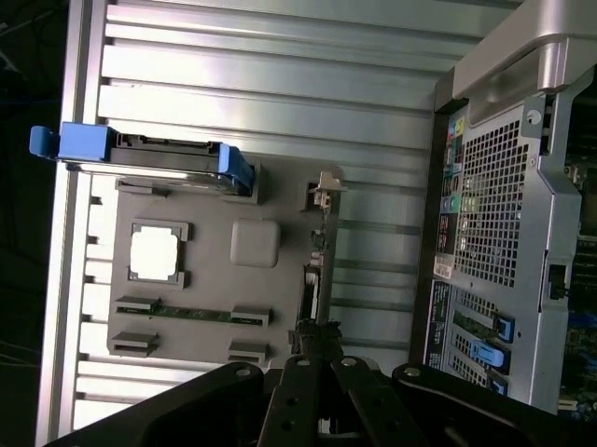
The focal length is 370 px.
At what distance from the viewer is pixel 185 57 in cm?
36.6

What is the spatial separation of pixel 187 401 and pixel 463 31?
1.358 ft

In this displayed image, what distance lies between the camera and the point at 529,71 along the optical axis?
0.788 feet

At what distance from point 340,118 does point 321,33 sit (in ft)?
0.29

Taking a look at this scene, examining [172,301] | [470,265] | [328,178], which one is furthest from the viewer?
[172,301]

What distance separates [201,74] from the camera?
1.201 feet

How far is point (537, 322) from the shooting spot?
0.20 meters

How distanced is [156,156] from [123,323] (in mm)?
219

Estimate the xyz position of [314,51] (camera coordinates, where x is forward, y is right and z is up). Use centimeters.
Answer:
(36.6, 1.7, 17.7)

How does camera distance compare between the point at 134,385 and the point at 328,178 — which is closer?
the point at 328,178

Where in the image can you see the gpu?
(316,250)

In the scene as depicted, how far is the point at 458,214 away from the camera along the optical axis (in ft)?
1.04

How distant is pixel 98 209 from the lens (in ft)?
1.21

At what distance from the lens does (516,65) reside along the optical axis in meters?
0.27

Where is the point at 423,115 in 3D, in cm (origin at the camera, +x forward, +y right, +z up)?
(36.6, 12.7, 11.3)

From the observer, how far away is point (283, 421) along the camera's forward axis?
7.7cm

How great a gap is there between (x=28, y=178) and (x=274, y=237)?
1376 mm

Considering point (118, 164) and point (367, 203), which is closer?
point (118, 164)
